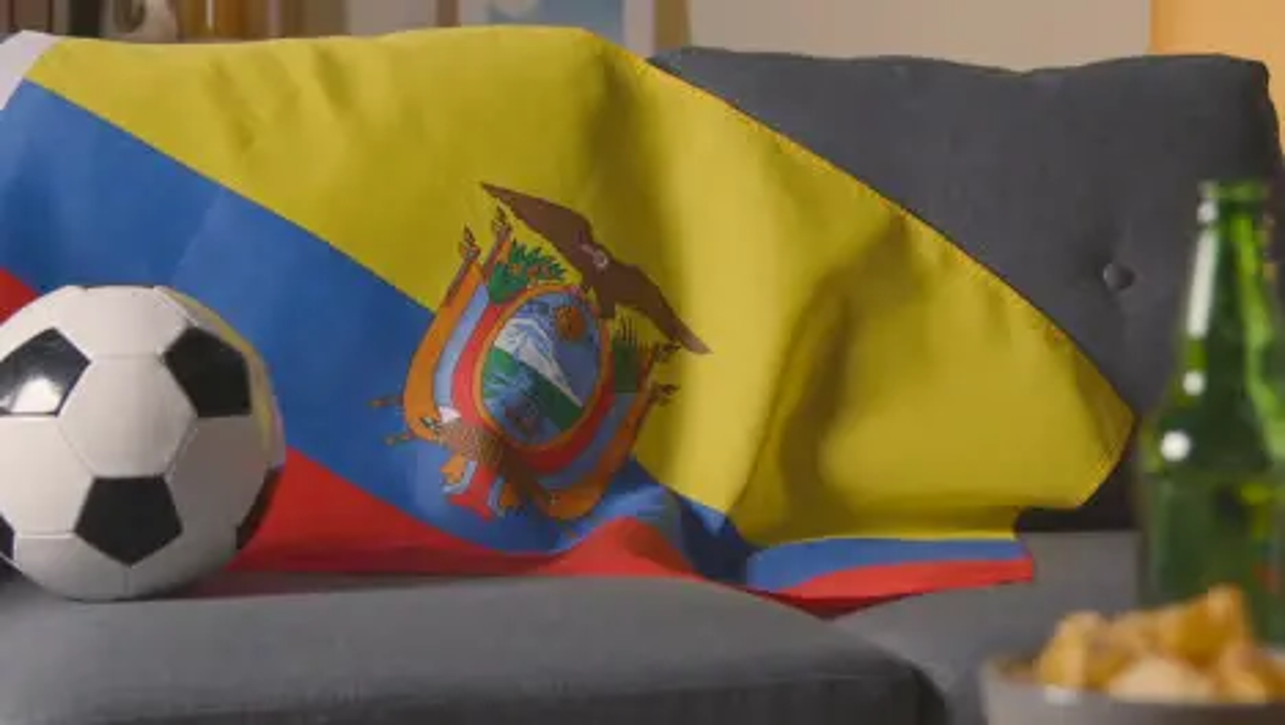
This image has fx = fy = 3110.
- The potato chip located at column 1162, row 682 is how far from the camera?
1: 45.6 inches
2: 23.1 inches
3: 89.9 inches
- 1
